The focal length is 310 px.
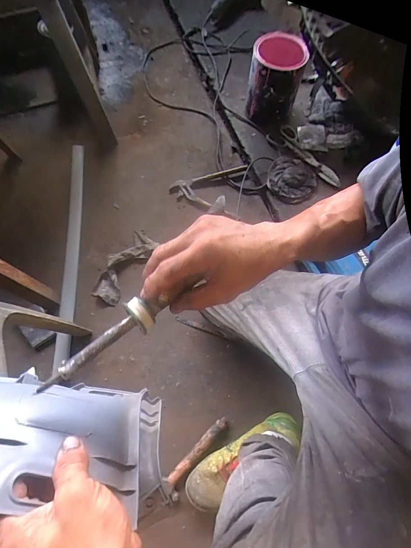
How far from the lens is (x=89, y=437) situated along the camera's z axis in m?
0.281

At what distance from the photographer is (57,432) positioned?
26.8cm

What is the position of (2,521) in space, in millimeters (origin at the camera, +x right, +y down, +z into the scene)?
(-134, 163, 204)

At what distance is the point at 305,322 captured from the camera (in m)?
0.538

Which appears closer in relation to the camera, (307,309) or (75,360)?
(75,360)

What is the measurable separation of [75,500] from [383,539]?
1.035 feet

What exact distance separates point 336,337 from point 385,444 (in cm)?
15.6

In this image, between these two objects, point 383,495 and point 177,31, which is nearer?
point 383,495

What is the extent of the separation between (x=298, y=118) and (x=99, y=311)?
0.879m

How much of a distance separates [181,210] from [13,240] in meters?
0.576

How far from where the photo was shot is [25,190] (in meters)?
1.005

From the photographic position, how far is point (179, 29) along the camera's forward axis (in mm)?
1141

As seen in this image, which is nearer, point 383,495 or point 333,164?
point 383,495

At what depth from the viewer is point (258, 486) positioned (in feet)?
1.436

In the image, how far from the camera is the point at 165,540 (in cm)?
61.6

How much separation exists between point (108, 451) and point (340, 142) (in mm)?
1037

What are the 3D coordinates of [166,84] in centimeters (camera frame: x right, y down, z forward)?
(-13.6, -66.1, 108.4)

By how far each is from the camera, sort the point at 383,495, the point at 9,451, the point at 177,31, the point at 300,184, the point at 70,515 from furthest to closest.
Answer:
the point at 177,31
the point at 300,184
the point at 383,495
the point at 9,451
the point at 70,515

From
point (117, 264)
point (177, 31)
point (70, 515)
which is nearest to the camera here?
point (70, 515)

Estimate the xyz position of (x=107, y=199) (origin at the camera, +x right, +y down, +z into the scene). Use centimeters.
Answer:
(-30.6, -23.0, 96.3)

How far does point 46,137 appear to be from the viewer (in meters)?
0.995

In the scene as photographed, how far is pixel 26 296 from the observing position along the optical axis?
2.405 ft

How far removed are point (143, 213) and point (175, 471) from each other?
26.35 inches
